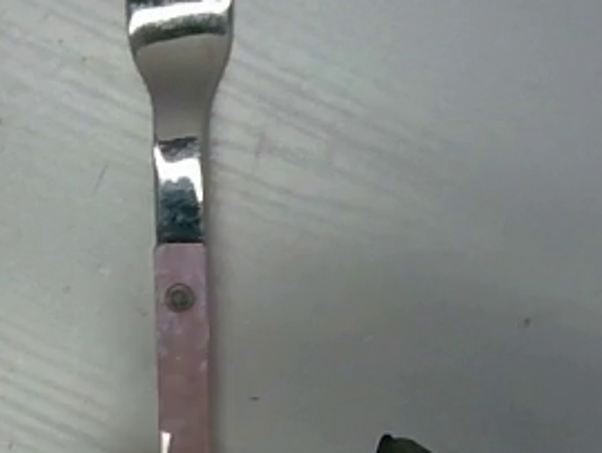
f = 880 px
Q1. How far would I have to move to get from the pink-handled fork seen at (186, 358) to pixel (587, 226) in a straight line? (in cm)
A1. 9.2 cm

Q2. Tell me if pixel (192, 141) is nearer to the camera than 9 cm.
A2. no

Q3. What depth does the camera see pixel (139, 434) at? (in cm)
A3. 20.0 cm

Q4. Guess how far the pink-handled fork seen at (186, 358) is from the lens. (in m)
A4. 0.197 m

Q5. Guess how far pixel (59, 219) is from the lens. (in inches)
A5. 7.9 in

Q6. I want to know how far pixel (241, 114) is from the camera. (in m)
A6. 0.201 m

